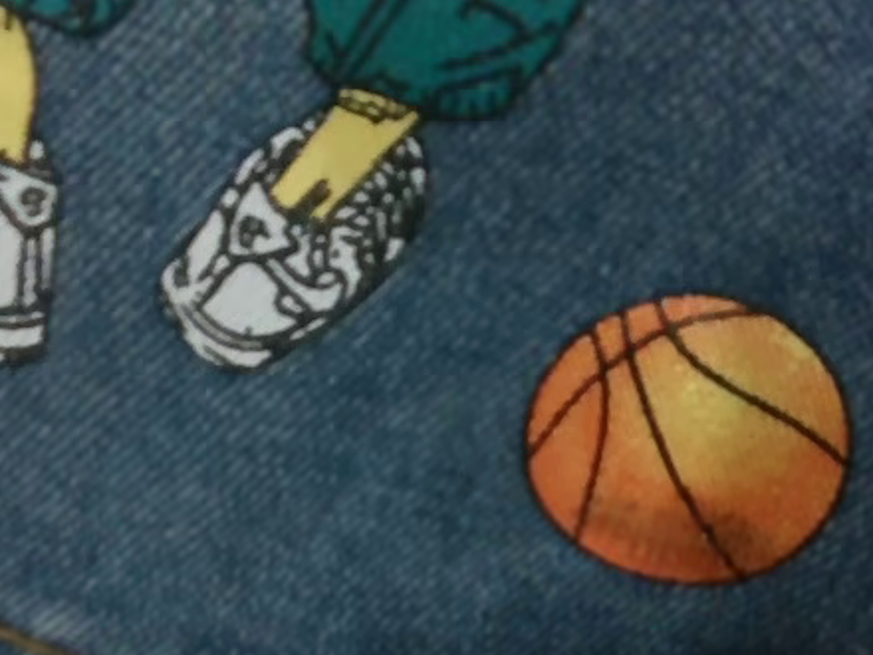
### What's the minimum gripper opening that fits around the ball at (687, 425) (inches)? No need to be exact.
roughly 1 in

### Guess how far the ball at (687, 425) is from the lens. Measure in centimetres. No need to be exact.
roughly 11 cm

